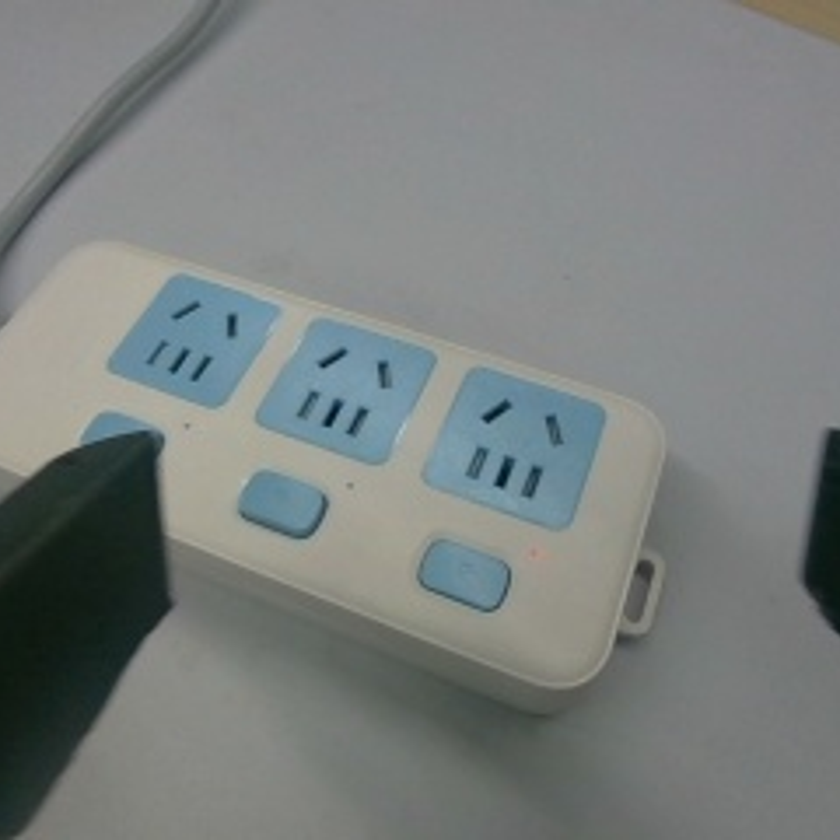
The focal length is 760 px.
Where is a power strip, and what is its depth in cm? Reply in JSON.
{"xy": [411, 484], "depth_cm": 16.6}
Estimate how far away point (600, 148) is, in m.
0.264
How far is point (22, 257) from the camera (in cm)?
24.7
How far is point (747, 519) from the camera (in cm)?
19.1
